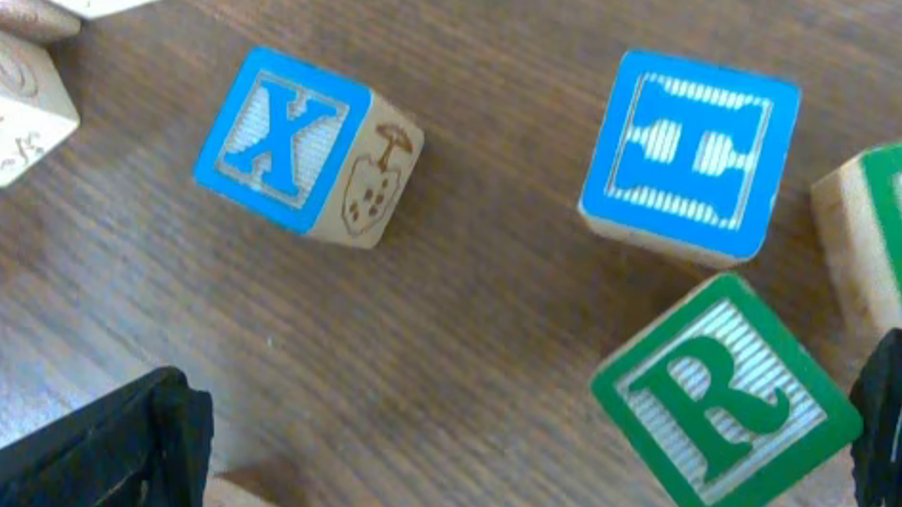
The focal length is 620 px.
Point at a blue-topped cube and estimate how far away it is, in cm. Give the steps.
Pixel: (681, 190)
Endpoints: (601, 132), (778, 181)
Span in pixels = sqrt((778 - 601)^2 + (181 - 132)^2) = 184 px
Actual span ≈ 2.9 cm
Distance from the camera = focal length * actual span / span in pixels = 620 * 2.9 / 184 = 9.8 cm
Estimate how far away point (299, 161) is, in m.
0.117
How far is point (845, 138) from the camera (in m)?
0.126
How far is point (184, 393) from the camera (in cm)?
8.3
